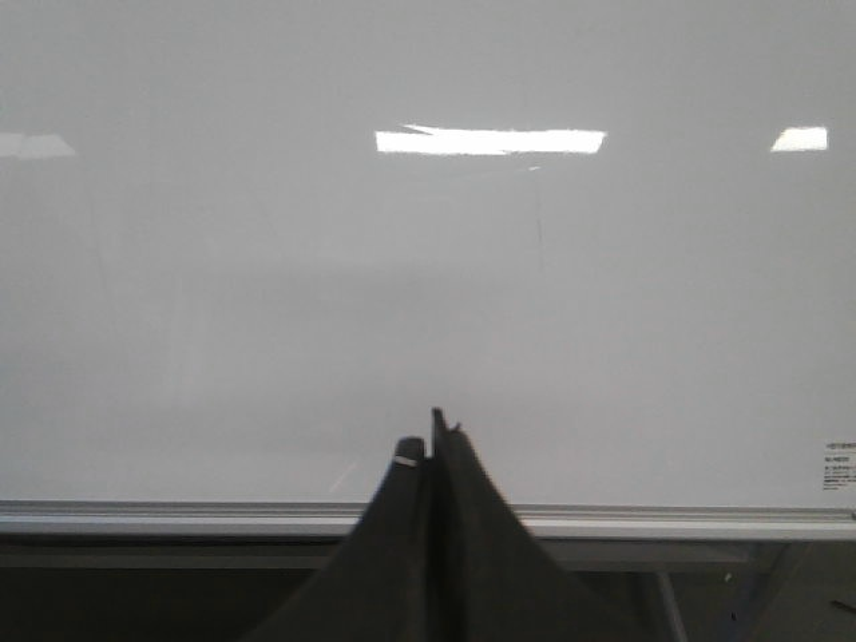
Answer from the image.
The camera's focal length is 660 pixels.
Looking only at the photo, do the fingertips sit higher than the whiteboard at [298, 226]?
no
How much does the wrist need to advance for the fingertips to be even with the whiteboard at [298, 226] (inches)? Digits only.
9.1
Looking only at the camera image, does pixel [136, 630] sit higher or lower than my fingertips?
lower
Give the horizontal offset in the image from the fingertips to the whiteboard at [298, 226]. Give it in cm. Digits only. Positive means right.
-6.9
